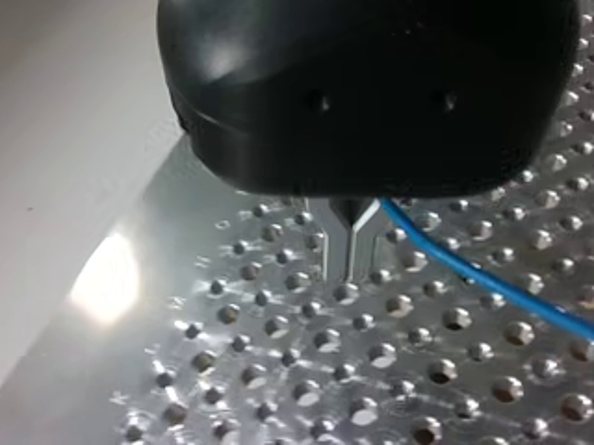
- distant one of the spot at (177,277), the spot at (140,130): the spot at (140,130)
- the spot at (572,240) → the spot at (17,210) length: 9.9 inches
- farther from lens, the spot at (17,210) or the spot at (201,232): the spot at (17,210)
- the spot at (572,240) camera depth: 8.0 inches
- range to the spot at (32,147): 12.3 inches
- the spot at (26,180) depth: 11.6 inches
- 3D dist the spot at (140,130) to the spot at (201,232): 3.5 inches
